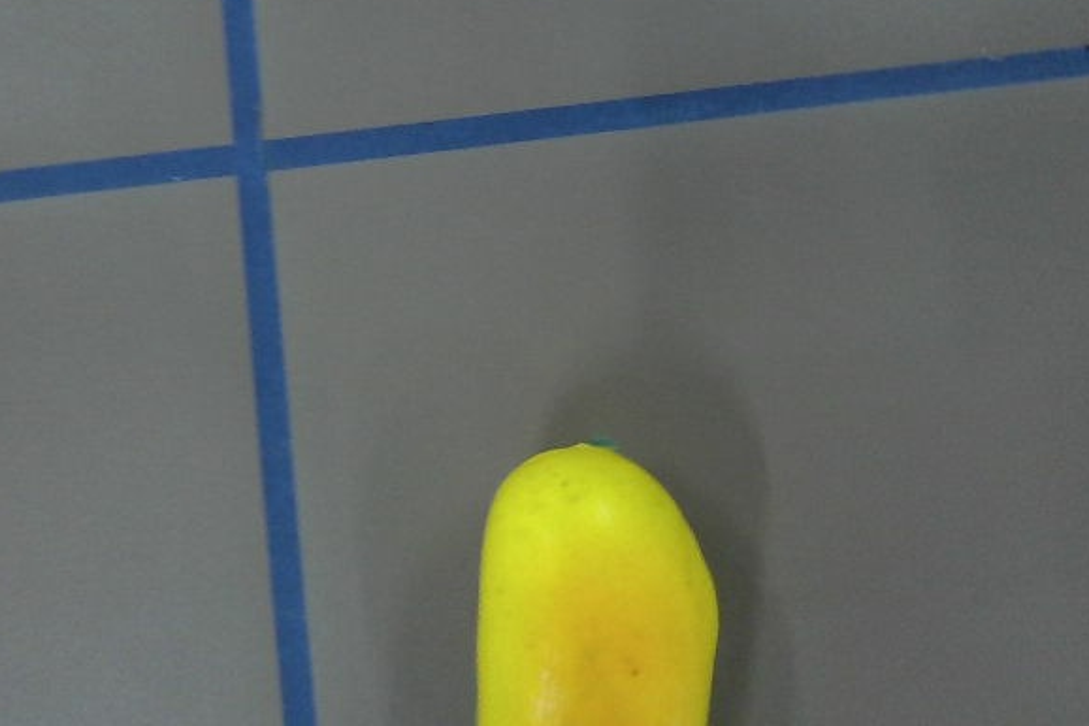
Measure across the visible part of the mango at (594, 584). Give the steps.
Physical size ≈ 6.1 cm
Endpoints: (481, 584), (713, 584)
Size in the image = 713 - 481 = 232 px
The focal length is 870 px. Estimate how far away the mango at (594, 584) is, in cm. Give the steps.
Depth = focal length * physical size / size in the image = 870 * 6.1 / 232 = 22.9 cm
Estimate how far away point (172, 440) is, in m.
0.271
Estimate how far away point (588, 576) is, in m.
0.215
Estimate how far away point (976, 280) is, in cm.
27.2
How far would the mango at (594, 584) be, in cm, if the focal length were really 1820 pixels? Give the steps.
Depth = focal length * physical size / size in the image = 1820 * 6.1 / 232 = 47.9 cm
